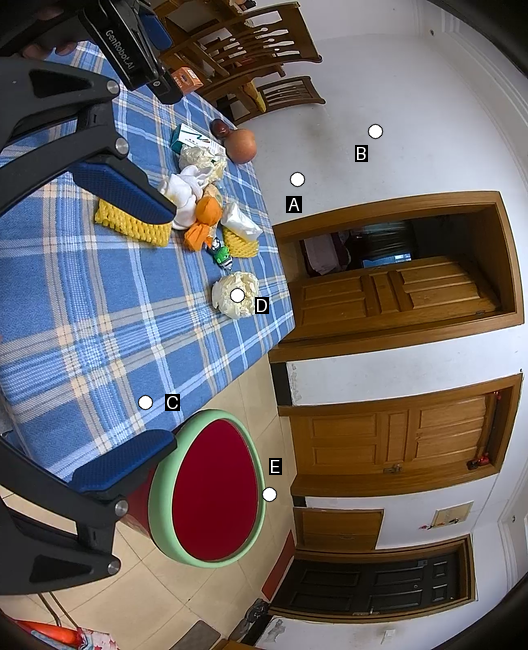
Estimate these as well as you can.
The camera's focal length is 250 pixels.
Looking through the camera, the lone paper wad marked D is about 30.0 centimetres away.
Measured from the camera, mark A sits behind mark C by 135.4 centimetres.
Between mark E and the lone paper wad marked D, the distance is 183.1 centimetres.
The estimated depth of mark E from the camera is 155.9 centimetres.
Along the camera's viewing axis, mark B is 121.2 centimetres out.
